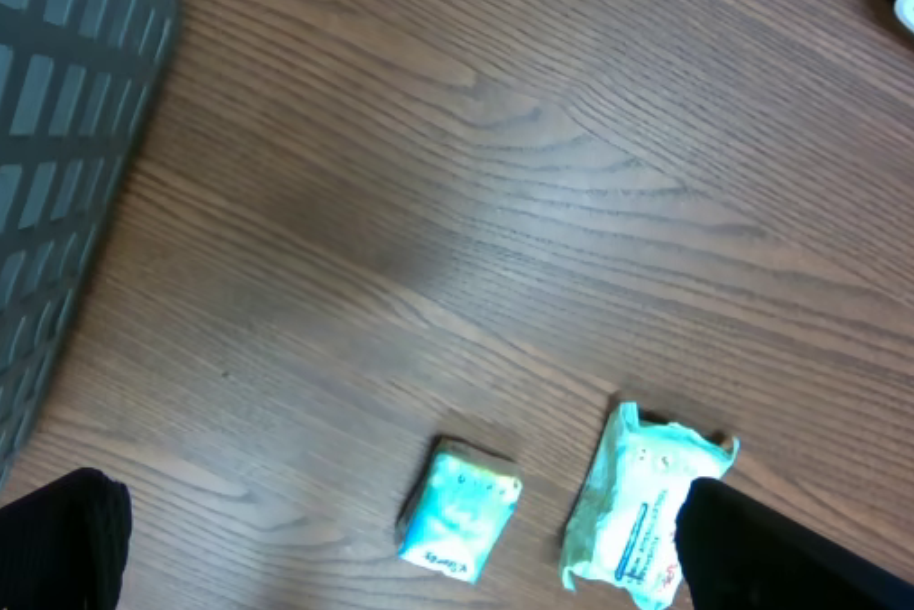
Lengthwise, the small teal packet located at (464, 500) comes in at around 7.6cm.
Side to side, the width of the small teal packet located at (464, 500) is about 5.4cm.
